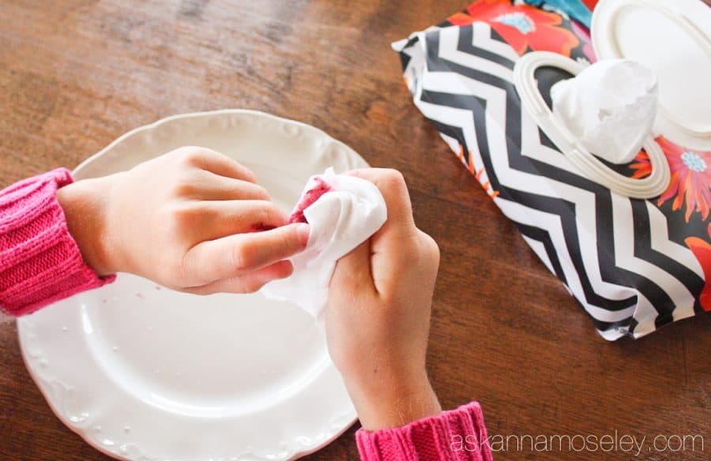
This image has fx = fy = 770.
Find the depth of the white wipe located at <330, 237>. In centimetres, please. It's roughly 40.8 centimeters from the lens.
